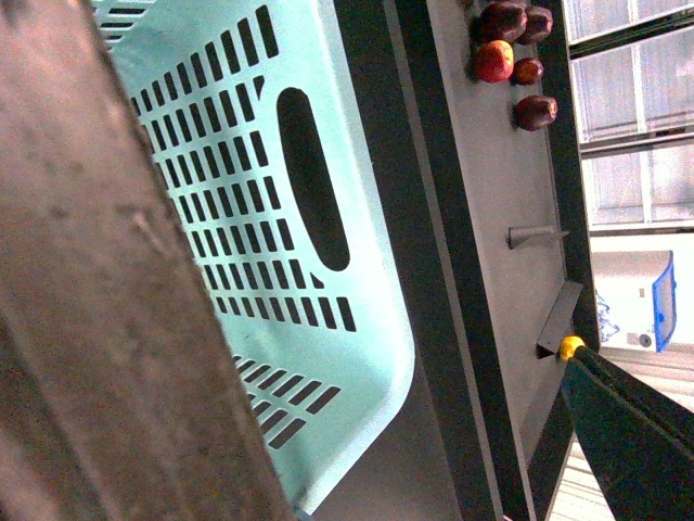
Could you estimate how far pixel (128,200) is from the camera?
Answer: roughly 78 millimeters
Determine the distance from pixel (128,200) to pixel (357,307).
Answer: roughly 205 millimeters
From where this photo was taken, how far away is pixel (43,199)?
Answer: roughly 67 millimeters
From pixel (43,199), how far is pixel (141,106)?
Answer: roughly 288 millimeters
